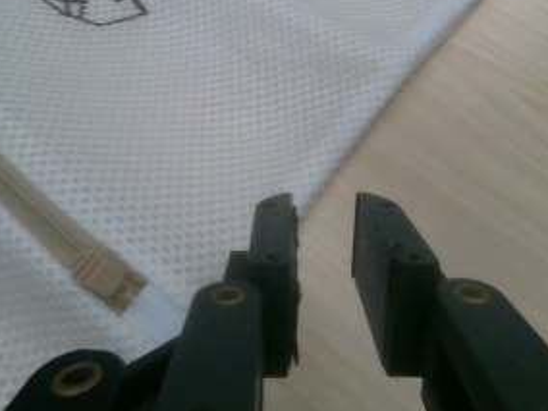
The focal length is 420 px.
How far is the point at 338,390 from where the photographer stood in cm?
14.1

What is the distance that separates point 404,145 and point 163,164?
9.9cm

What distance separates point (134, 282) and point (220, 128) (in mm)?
72

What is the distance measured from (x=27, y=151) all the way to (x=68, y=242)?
0.049 m

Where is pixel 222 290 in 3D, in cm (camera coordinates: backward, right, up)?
(-7.2, -0.9, -1.5)

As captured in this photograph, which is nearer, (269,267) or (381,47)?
(269,267)

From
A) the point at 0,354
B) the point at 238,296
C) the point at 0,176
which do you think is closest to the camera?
the point at 238,296

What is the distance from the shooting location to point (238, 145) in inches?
6.73

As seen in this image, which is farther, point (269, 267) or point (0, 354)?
point (0, 354)

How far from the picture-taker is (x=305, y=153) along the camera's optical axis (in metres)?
0.169

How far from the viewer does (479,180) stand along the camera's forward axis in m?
0.166

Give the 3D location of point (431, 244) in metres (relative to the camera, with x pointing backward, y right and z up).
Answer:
(-0.157, 0.060, -0.015)

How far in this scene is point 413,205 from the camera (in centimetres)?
16.4

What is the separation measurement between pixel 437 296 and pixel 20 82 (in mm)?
191

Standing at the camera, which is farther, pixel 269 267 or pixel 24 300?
pixel 24 300

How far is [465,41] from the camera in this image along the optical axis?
0.189m

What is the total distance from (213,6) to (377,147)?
101 mm

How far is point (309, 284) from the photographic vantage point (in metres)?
0.154

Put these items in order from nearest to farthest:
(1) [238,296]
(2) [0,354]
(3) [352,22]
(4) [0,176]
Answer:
(1) [238,296], (2) [0,354], (4) [0,176], (3) [352,22]

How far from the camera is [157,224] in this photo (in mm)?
151

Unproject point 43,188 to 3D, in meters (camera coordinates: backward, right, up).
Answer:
(-0.157, -0.085, 0.006)

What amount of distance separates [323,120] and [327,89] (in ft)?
0.049

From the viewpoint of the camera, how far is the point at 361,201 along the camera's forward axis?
9.5 cm
